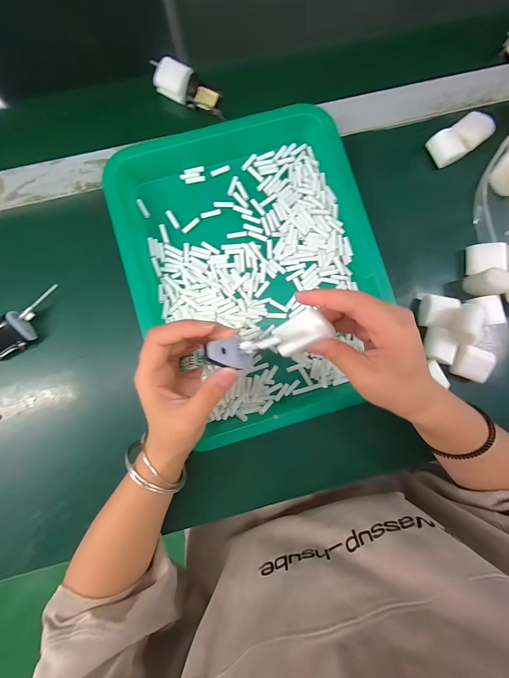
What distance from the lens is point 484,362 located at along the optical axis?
29.6 cm

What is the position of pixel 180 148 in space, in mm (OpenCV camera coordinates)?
(-84, -217, 308)

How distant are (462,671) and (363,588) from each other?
0.214 ft

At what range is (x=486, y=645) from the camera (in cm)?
14.1

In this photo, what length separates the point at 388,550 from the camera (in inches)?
8.30

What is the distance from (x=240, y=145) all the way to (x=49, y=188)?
23.2 cm

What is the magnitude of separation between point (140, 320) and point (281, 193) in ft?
0.71

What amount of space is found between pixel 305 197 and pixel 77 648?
17.83 inches

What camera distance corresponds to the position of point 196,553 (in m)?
0.35

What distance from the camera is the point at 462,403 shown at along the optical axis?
0.24 meters

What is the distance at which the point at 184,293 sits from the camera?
0.30 m

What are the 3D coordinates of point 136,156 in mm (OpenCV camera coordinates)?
(-129, -199, 295)

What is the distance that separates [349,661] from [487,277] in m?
0.35

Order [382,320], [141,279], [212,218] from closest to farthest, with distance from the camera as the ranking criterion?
[382,320]
[141,279]
[212,218]

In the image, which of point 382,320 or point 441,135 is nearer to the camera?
point 382,320

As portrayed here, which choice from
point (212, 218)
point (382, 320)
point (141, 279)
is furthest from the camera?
point (212, 218)

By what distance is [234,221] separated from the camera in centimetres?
31.3

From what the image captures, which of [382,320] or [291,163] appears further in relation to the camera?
[291,163]

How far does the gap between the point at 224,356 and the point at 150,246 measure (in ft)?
0.65

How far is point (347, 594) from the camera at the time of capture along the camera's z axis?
0.20 m

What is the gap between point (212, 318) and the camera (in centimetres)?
29.7

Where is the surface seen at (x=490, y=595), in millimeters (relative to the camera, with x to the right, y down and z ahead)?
(137, 150, 157)
